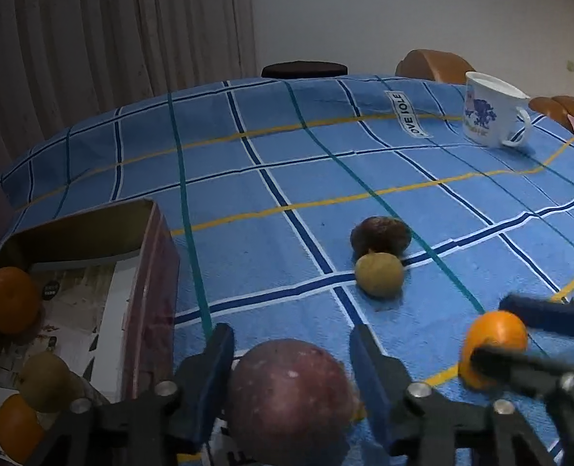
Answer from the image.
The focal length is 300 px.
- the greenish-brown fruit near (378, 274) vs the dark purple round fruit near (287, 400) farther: the greenish-brown fruit
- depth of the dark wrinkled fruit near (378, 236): 16.8 centimetres
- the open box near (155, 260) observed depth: 14.8 centimetres
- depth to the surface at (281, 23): 207.7 centimetres
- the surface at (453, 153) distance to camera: 32.2 centimetres
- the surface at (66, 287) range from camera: 17.7 centimetres
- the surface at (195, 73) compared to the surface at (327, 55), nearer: the surface at (195, 73)
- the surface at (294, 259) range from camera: 19.2 centimetres
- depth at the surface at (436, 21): 173.5 centimetres
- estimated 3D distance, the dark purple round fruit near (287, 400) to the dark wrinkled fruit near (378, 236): 11.4 centimetres
